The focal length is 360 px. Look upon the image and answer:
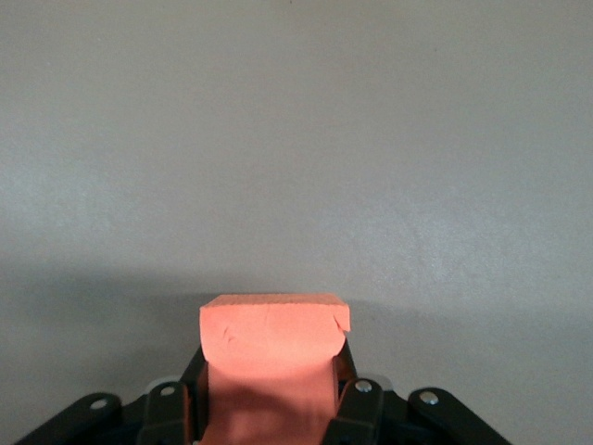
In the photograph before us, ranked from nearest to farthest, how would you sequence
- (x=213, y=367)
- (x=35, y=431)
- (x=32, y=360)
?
(x=35, y=431) < (x=213, y=367) < (x=32, y=360)

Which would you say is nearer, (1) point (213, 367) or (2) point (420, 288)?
(1) point (213, 367)

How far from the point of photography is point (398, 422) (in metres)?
0.10

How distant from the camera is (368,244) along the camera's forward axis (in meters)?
0.24

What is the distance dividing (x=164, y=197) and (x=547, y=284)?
0.26 metres

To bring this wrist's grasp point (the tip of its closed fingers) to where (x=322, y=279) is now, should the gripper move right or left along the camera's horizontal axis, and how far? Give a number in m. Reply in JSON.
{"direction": "right", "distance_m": 0.027}

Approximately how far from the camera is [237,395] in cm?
13.1

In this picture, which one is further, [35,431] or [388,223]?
[388,223]

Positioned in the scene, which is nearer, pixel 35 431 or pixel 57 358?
pixel 35 431

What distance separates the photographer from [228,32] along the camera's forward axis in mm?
254

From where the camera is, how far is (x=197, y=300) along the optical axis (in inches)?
9.12

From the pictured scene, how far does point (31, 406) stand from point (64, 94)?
0.676 ft

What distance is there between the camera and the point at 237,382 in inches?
5.17

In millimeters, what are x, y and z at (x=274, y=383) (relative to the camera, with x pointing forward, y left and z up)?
(130, 9, -58)

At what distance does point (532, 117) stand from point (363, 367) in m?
0.21

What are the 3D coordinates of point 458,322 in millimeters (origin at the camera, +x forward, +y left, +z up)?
(234, -105, -64)

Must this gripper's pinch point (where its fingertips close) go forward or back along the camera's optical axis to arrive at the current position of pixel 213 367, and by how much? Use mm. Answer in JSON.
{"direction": "back", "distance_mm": 28}

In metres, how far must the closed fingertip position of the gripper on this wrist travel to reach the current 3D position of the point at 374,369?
0.10

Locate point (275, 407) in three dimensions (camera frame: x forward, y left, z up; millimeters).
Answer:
(130, 8, -67)

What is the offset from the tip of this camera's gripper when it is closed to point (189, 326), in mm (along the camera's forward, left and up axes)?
(65, 59, -6)

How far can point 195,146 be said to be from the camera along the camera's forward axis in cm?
24.4

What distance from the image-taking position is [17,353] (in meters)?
0.23

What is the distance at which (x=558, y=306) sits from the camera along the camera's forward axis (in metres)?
0.24

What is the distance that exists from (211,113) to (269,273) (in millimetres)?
116

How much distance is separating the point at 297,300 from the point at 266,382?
32 millimetres

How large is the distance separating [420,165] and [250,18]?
16.0 centimetres

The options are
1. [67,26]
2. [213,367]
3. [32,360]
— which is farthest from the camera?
[67,26]
